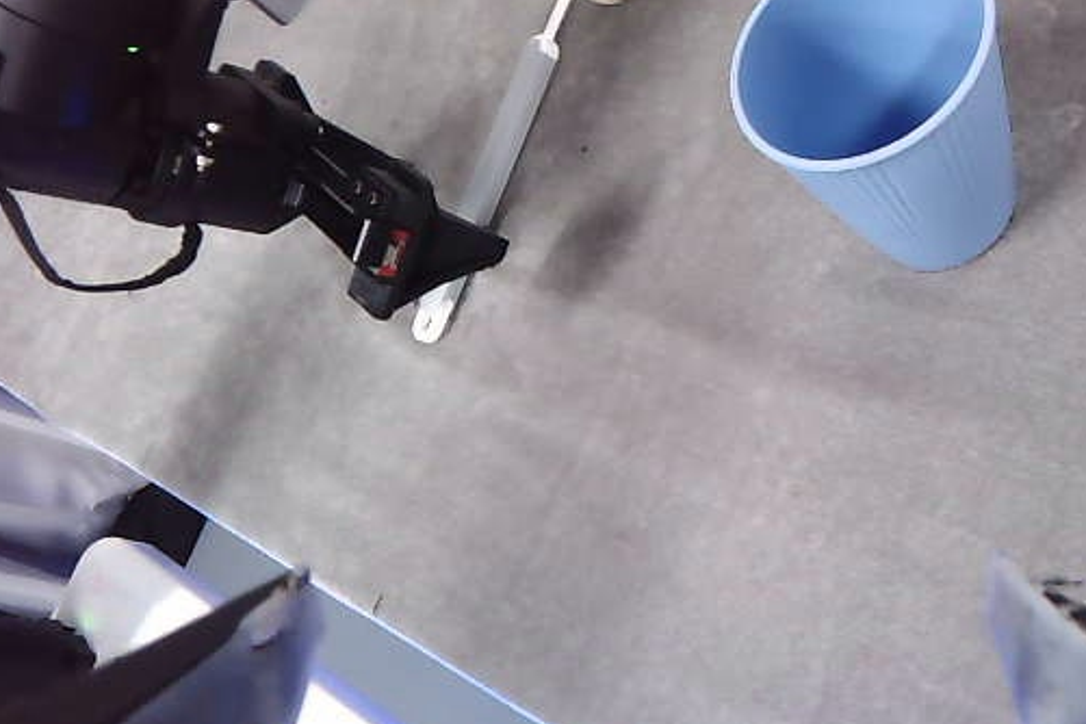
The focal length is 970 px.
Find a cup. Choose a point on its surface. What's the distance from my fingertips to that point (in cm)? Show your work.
Where the fingertips would meet: pixel (664, 595), depth ≈ 13.4 cm
Cup: pixel (868, 79), depth ≈ 36.5 cm
Forward = object depth − fingertip depth = 36.5 − 13.4 = 23.1 cm
Right of the fingertips ≈ 7.6 cm
Down from the fingertips ≈ -14.8 cm
Distance = √(forward² + right² + down²) = √(23.1² + 7.6² + (-14.8)²) = 28.5 cm
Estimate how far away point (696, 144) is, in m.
0.45
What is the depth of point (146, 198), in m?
0.36
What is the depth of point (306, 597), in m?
0.12
